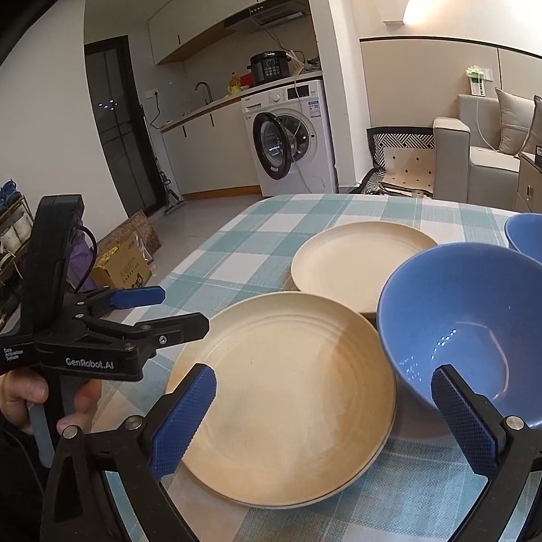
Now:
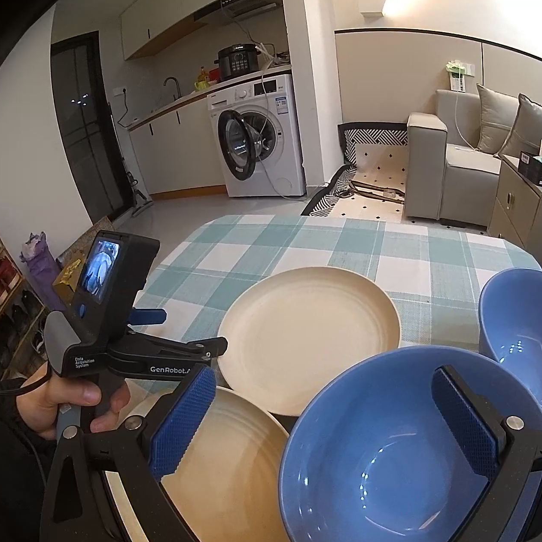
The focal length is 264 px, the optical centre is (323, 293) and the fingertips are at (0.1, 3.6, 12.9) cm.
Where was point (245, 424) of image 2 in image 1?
[320, 326]
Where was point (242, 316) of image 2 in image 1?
[310, 256]
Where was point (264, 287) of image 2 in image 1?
[326, 236]
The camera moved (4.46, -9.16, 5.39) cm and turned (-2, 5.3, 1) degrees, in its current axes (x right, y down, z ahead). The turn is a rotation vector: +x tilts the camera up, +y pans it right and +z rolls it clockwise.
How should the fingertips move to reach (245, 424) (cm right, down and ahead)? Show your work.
Same point in image 1: (320, 326)
Lens distortion: too large to triangulate
Estimated depth ~ 20.8 cm
Right of the camera ~ -7.0 cm
Down from the camera ~ 11.8 cm
From the fingertips = (right, down, depth) - fingertips = (-7.0, 11.8, 20.8) - (0.1, 3.6, 12.9) = (-7.1, 8.2, 7.9) cm
Between the fingers? no
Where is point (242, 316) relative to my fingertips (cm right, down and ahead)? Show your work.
Same point in image 1: (310, 256)
Lens distortion: small
With the camera's turn undone = (310, 256) rotated by (2, -5.3, -1) degrees = (284, 247)
Disparity in y = 247 - 316 = -69 px
Pixels from centre = 247 - 293 = -46 px
Depth = (focal length * move down - pixels from centre * move ahead) / disparity = (264 * (-9.16) - (-46) * 5.39) / (-69) = (-2418.24 - (-247.94)) / (-69) = -2170.3 / (-69) = 31.5 cm
Right of the camera ~ -10.0 cm
Down from the camera ~ 2.8 cm
From the fingertips = (right, down, depth) - fingertips = (-10.0, 2.8, 31.5) - (0.1, 3.6, 12.9) = (-10.1, -0.8, 18.6) cm
Between the fingers? no
